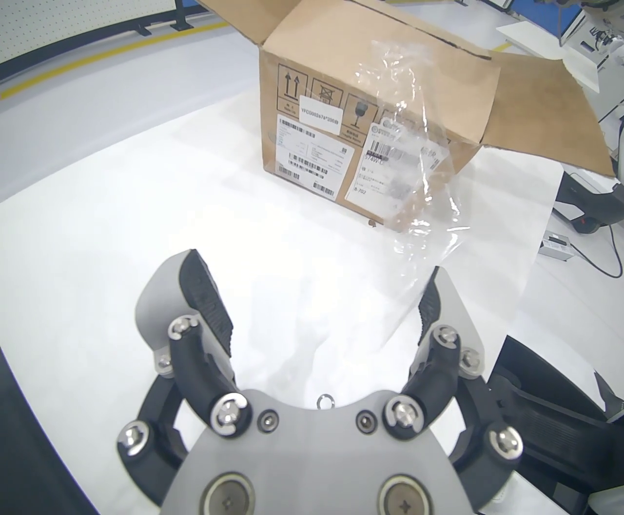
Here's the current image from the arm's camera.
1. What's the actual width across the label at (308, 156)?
About 10.0 centimeters, judging by the image.
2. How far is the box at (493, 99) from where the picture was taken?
The depth is 23.7 centimeters.
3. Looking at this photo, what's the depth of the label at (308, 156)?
Roughly 30.2 centimeters.
